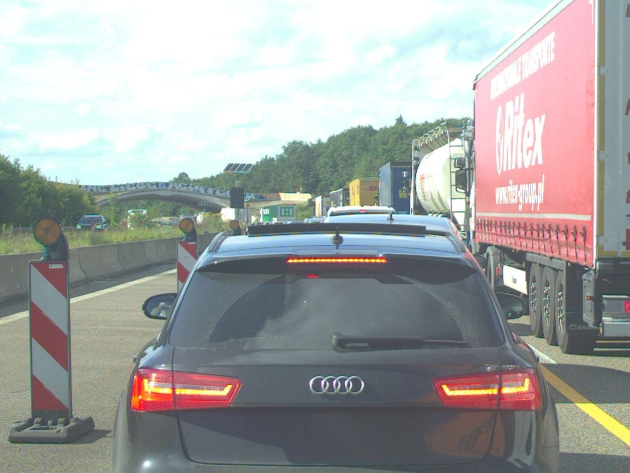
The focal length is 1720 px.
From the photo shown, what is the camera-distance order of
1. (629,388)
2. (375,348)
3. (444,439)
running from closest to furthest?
(444,439), (375,348), (629,388)

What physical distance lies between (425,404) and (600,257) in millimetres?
10267

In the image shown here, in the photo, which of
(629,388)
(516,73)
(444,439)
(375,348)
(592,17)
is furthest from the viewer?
(516,73)

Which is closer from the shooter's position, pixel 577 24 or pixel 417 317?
pixel 417 317

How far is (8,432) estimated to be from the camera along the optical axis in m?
12.2

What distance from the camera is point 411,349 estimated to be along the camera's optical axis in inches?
279

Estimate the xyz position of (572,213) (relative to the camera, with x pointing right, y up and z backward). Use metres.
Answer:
(2.84, 0.25, -18.90)

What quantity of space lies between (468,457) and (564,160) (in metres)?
13.8

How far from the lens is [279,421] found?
21.1 ft

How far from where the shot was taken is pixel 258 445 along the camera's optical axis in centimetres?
636

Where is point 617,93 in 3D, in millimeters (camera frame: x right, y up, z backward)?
(2806, 1319, -15867)

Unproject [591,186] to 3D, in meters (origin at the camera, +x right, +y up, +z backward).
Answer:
(2.83, 0.51, -17.53)

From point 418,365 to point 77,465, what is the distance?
4718 mm

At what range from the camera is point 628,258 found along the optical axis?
16.2 meters

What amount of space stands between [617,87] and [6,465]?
7517 mm

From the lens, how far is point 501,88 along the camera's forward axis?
2790 cm

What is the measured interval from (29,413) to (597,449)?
4567mm

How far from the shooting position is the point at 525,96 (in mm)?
24289

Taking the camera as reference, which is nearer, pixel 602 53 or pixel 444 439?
pixel 444 439

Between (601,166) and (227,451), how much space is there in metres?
10.6

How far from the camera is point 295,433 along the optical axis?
644 centimetres

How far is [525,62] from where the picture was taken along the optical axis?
24029 millimetres
